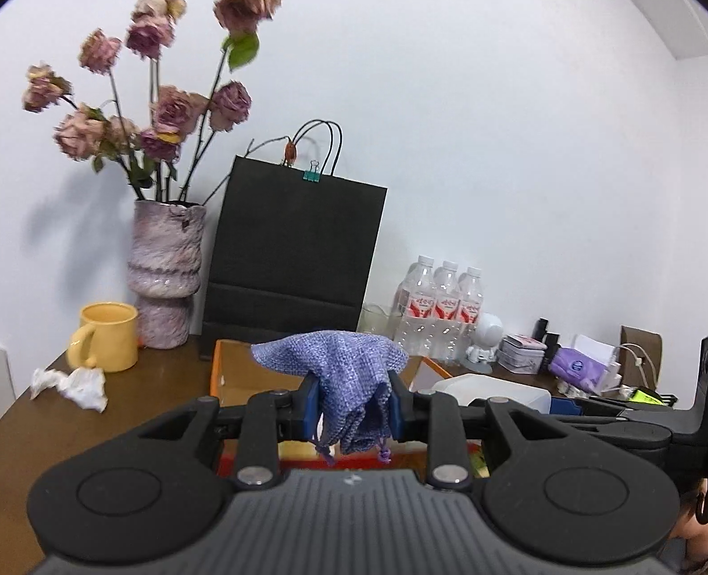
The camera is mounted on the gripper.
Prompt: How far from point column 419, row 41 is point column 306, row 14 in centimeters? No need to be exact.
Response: 25

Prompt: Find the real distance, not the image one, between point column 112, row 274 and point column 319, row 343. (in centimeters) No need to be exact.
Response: 61

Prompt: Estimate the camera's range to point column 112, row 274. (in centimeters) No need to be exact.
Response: 53

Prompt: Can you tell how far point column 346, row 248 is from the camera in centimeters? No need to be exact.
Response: 53

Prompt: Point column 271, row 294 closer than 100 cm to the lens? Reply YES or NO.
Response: YES.

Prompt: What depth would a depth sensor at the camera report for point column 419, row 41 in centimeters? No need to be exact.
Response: 58

